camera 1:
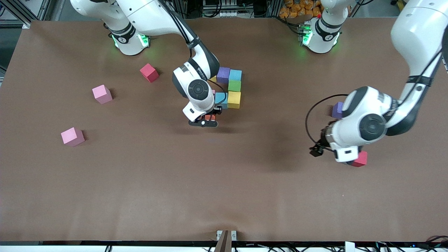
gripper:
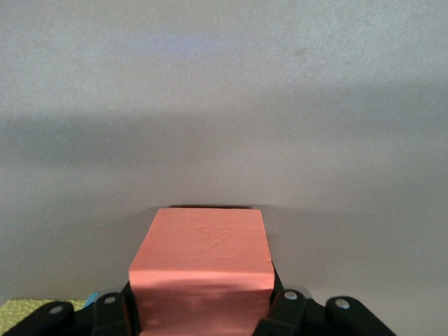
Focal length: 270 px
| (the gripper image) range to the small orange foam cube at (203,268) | 11.2 cm |
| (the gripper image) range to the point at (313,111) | 16.1 cm |
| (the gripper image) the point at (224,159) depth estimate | 16.8 cm |
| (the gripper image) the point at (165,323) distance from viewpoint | 11.8 cm |
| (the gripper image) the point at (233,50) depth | 15.1 cm |
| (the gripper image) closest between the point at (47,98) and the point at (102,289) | The point at (47,98) |
